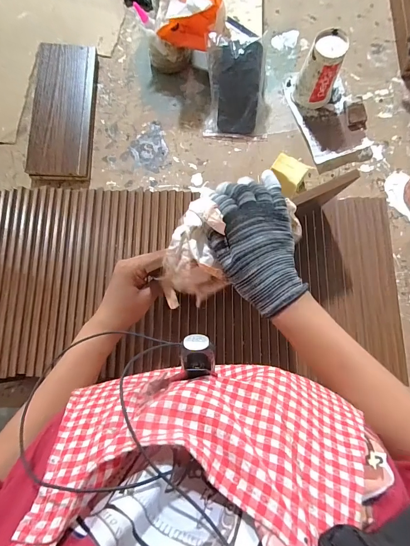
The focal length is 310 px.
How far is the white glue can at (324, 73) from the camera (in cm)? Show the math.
Edge pixels: (336, 28), (306, 109)
Physical span ≈ 17.0 cm
Span in pixels = √((336 - 306)² + (109 - 28)²) = 86 px
Distance from the camera = focal length · physical span / span in pixels = 310 · 17.0 / 86 = 61.3 cm
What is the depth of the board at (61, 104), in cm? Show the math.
Edge pixels: (67, 44), (57, 181)
Physical span ≈ 28.5 cm
Span in pixels = √((67 - 57)² + (181 - 44)²) = 137 px
Distance from the camera = focal length · physical span / span in pixels = 310 · 28.5 / 137 = 64.5 cm
